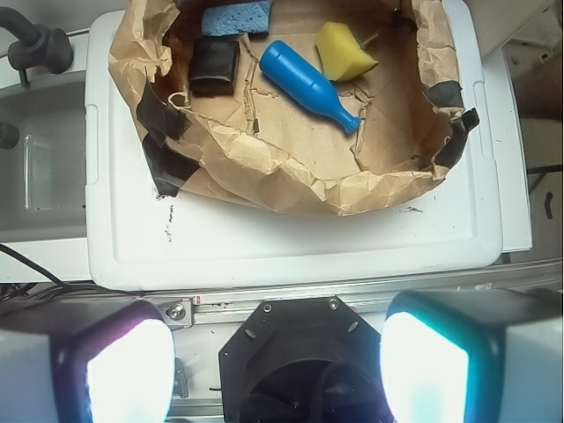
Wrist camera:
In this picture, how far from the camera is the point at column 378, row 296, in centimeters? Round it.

30

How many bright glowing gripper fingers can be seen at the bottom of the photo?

Two

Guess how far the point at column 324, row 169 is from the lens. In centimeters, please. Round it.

29

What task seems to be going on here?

The gripper seems to be picking items out of a paper bag or putting them into it.

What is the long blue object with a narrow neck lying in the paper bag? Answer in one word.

Bottle

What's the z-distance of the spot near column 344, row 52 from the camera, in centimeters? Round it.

27

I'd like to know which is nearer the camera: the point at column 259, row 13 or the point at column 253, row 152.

point at column 253, row 152

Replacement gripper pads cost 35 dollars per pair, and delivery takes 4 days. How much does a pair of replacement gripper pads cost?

35 dollars

